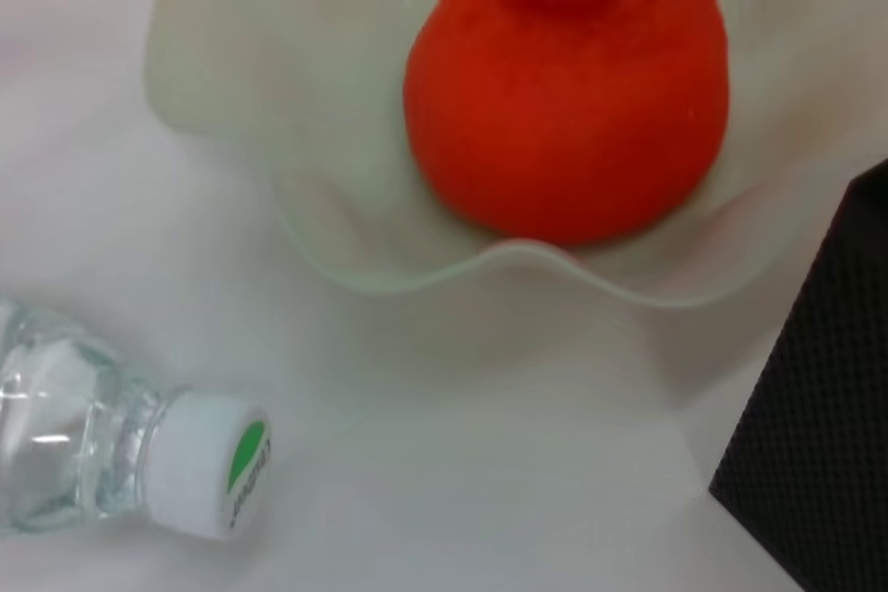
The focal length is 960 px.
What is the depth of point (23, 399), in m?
0.215
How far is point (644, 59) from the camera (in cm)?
23.8
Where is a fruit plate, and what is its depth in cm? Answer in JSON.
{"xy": [293, 80], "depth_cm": 29.0}
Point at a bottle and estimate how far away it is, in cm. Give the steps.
Position in the image: (10, 423)
Edges: (45, 529), (73, 324)
Size in pixels = √((73 − 45)² + (529 − 324)²) = 207 px
True size ≈ 4.8 cm
Depth = focal length × true size / size in pixels = 960 × 4.8 / 207 = 22.3 cm
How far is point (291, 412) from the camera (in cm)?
26.1
